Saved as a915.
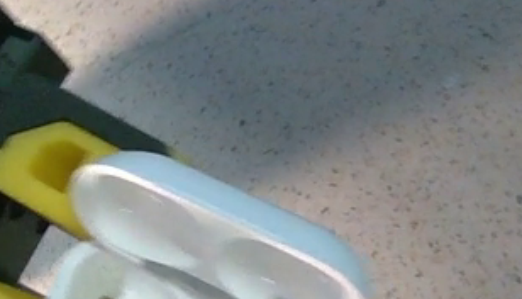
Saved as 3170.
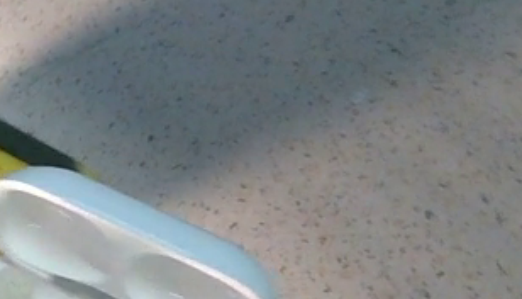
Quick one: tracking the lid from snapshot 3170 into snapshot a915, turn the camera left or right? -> right
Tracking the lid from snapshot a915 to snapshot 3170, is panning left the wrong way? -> no
